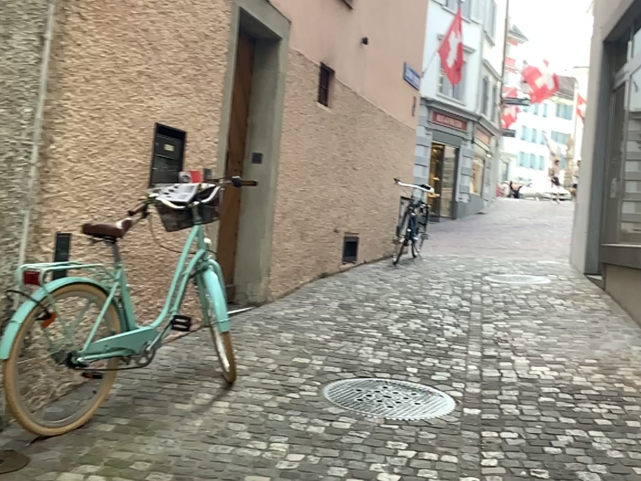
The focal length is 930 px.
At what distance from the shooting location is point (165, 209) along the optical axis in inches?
189

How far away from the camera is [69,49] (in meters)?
4.30

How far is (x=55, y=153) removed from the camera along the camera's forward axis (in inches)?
170

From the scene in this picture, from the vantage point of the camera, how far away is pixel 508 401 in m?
4.86

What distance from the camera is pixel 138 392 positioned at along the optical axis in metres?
4.69

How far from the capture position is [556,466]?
388 centimetres

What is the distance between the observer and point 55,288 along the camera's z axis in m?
4.03

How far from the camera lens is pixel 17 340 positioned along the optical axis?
415 cm

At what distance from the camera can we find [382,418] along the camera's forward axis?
448 cm
